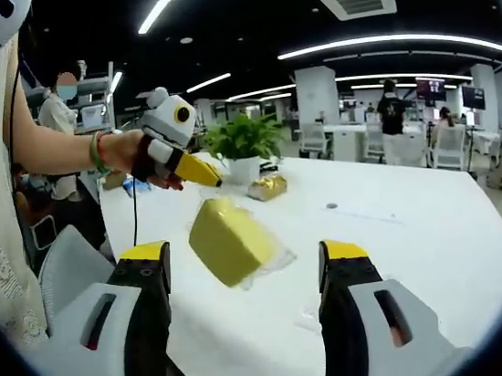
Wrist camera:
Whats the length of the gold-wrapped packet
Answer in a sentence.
In the real world, the longest dimension of the gold-wrapped packet is about 16.2 cm.
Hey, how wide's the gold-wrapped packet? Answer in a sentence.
The gold-wrapped packet has a width of 8.9 cm.
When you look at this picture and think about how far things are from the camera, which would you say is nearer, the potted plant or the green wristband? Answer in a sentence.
Measured from the camera, the closer of the potted plant and the green wristband is the green wristband.
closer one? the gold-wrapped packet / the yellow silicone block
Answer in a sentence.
Checking the gold-wrapped packet against the yellow silicone block, the one with less depth is the yellow silicone block.
